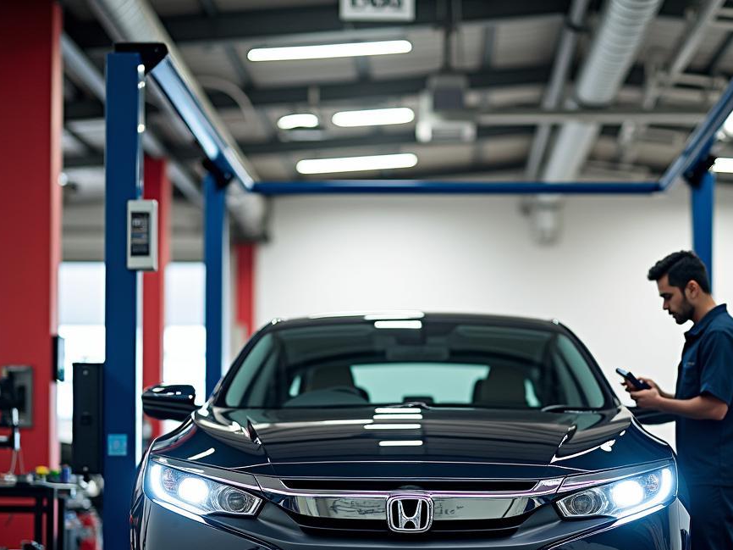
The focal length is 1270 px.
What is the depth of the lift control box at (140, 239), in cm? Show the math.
Edge pixels: (142, 199), (142, 271)
True size ≈ 27.8 cm
Size in the image = 271 − 199 = 72 px
Depth = focal length × true size ÷ size in the image = 1270 × 27.8 ÷ 72 = 490.4 cm
